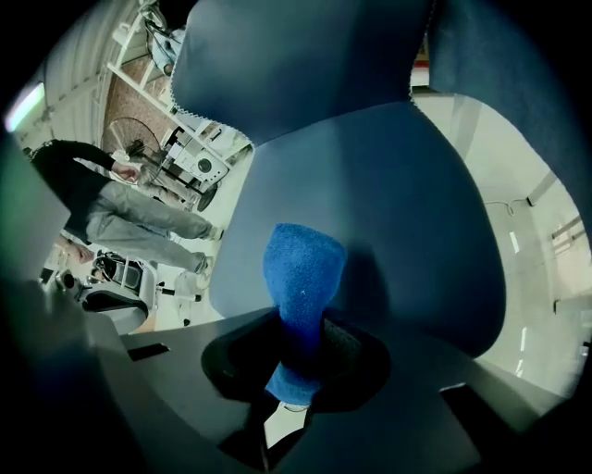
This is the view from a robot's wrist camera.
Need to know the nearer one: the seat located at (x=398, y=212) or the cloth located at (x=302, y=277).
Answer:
the cloth
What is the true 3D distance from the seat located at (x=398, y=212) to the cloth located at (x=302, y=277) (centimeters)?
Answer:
10.7 centimeters
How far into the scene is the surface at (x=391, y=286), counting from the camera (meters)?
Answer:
0.097 meters
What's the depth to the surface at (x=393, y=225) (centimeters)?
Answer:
11.3 centimeters
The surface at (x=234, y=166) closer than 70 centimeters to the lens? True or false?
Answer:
false
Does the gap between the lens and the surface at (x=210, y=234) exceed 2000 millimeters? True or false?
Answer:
false
